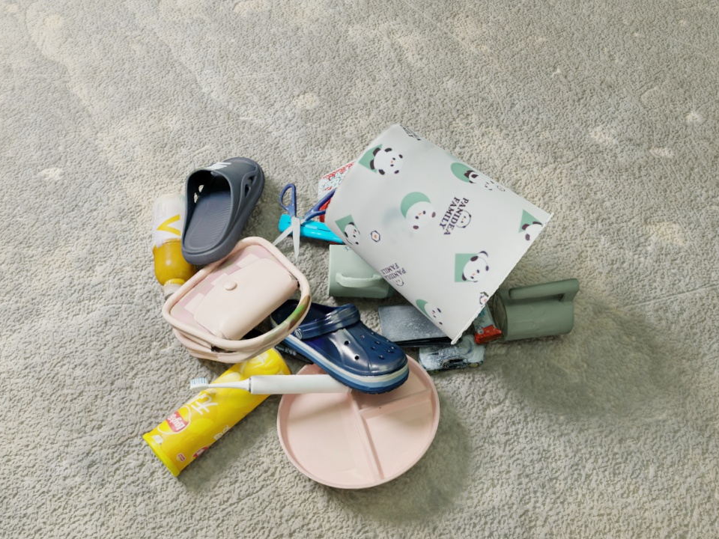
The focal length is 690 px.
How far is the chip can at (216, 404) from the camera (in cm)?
97.0
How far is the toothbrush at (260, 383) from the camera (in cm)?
94.7
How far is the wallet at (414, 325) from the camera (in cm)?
105.9
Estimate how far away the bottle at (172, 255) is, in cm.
110.6
